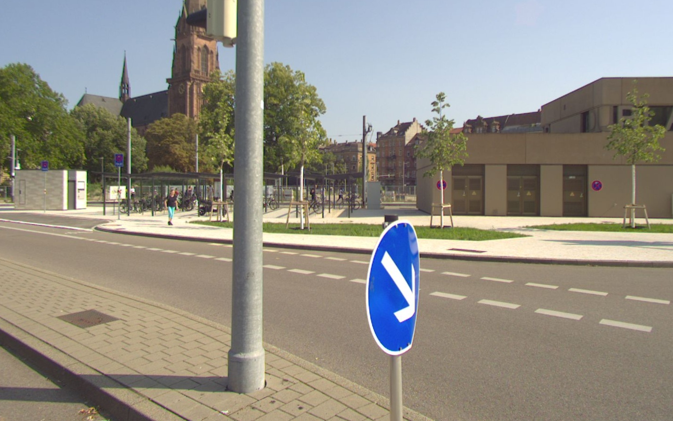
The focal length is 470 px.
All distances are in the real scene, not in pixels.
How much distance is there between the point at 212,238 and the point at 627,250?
10940 mm

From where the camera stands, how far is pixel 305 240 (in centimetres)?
1366

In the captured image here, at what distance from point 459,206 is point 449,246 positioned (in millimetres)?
14979

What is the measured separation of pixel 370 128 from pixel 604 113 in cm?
1580

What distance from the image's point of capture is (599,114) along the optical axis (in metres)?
25.8

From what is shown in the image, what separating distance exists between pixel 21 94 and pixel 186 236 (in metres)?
73.7

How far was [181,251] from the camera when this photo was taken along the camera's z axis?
37.1ft

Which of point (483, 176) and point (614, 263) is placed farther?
point (483, 176)

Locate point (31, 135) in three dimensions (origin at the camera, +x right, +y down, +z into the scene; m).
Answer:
(-47.24, -11.28, 70.93)

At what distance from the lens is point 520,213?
26528mm

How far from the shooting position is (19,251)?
36.0ft

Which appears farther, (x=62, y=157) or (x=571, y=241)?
(x=62, y=157)

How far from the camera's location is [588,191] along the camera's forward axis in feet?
84.9

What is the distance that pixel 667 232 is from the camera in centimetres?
1811

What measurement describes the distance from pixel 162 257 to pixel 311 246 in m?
3.60

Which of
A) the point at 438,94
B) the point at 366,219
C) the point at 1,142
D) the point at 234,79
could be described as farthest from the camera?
the point at 1,142

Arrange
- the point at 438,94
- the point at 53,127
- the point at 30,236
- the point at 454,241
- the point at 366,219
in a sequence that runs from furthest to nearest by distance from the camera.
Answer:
the point at 53,127 → the point at 366,219 → the point at 438,94 → the point at 30,236 → the point at 454,241

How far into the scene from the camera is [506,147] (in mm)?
26114

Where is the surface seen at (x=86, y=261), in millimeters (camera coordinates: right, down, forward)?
(-4912, 979, 9162)

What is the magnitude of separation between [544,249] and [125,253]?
10.2m

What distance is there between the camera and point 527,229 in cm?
1989

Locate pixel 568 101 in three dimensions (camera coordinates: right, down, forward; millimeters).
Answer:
(14750, -6765, 29785)
